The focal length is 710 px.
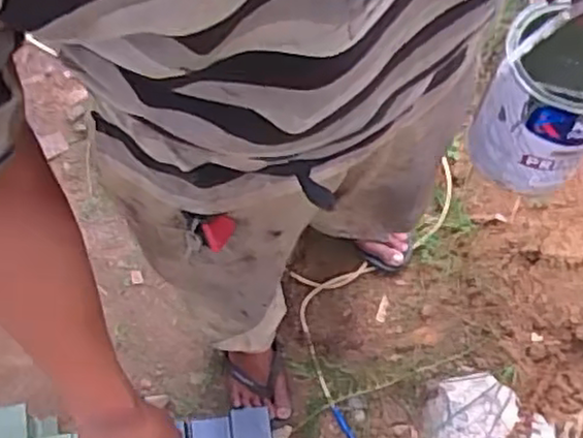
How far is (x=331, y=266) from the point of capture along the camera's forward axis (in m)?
1.408

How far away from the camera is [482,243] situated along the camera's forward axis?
4.451 feet

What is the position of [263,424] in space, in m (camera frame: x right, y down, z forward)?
(-0.042, 0.304, 1.021)

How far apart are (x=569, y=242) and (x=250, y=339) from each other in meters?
0.584

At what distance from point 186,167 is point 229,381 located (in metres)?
0.830

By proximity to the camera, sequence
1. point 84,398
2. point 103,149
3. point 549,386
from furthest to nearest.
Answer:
point 549,386 > point 103,149 > point 84,398

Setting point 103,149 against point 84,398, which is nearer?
point 84,398

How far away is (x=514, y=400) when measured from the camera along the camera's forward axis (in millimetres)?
1194

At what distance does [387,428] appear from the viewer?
126.1 cm

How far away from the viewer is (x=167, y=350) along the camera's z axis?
1340mm

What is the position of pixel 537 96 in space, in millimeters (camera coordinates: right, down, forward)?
(279, -136, 831)

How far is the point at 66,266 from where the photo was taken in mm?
490

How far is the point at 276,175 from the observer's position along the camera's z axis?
602 millimetres

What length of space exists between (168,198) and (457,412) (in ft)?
2.469

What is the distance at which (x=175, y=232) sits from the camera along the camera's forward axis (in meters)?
0.686

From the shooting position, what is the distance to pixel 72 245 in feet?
1.617

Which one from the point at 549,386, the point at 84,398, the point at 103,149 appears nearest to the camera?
the point at 84,398

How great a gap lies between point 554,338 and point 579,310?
7.0 cm

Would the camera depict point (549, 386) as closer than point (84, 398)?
No

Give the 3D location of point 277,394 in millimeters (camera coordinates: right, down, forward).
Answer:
(-28, 322, 1270)

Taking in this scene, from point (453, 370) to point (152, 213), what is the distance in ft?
2.672

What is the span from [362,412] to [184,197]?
0.803 m
